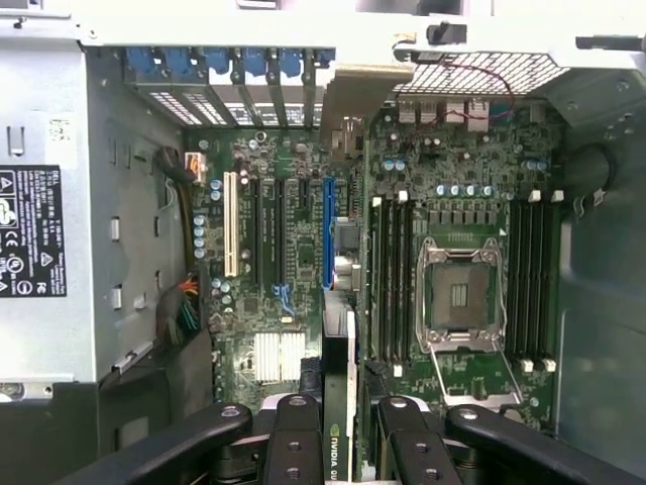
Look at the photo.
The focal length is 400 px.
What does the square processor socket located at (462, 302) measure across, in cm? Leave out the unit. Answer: 5.6
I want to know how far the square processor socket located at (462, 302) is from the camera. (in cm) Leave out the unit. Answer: 34.9
